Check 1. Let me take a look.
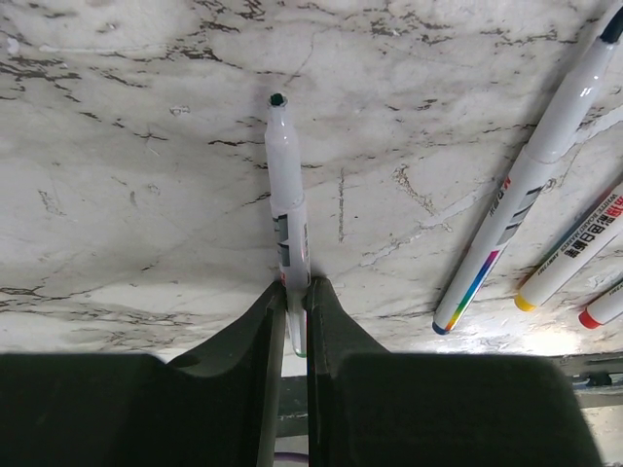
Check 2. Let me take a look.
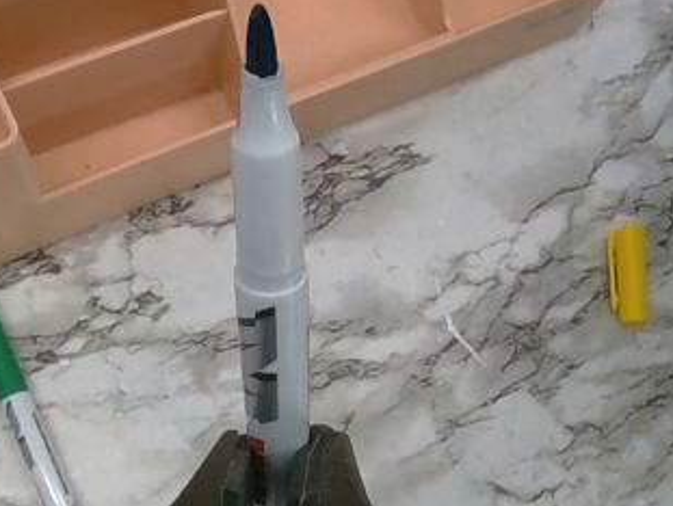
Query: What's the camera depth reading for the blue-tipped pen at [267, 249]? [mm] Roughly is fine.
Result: 104 mm
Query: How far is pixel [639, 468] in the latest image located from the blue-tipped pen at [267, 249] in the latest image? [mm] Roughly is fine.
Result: 273 mm
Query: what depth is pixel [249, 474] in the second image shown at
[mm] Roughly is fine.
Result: 120 mm
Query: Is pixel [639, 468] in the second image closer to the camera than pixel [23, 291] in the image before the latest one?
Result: No
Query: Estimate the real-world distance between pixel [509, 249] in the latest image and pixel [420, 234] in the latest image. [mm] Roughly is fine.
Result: 37 mm
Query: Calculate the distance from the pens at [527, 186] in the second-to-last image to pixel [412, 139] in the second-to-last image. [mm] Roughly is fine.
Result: 35 mm
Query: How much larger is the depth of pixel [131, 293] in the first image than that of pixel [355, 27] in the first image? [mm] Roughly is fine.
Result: 65 mm
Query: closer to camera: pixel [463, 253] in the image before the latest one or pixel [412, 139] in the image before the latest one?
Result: Pixel [412, 139] in the image before the latest one
